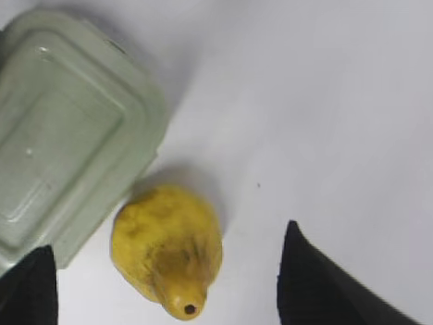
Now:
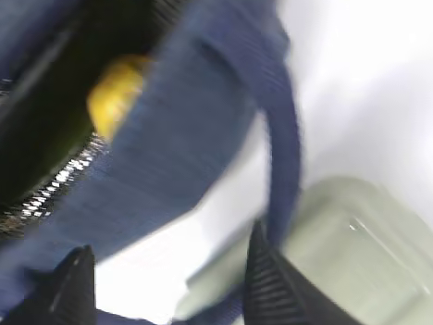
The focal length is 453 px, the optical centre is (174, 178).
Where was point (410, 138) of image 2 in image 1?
out of view
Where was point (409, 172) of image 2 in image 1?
[132, 7]
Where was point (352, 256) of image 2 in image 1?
[56, 92]
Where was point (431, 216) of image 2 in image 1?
[156, 48]
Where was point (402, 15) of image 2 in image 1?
out of view
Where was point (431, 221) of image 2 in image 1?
[157, 54]
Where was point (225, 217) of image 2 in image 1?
out of view
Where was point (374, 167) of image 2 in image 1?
[98, 5]
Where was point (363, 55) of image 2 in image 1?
out of view
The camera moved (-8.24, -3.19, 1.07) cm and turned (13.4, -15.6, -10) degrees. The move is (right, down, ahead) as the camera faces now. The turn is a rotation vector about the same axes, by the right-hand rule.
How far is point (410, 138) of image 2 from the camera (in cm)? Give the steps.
Same point in image 1: out of view, so can't triangulate
Estimated depth ≈ 29.6 cm
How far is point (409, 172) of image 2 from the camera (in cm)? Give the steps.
Same point in image 1: (132, 7)
Lens distortion: small
Without the rotation = (132, 7) rotated by (-13.4, 15.6, 10) degrees = (276, 124)
Disparity in x = 276 - 409 = -133 px
Pixels from centre = 276 - 174 = 102 px
Depth = (focal length · move right - pixels from centre · move ahead) / disparity = (453 · (-8.24) - 102 · 1.07) / (-133) = (-3732.72 - 109.14) / (-133) = -3841.86 / (-133) = 28.9 cm
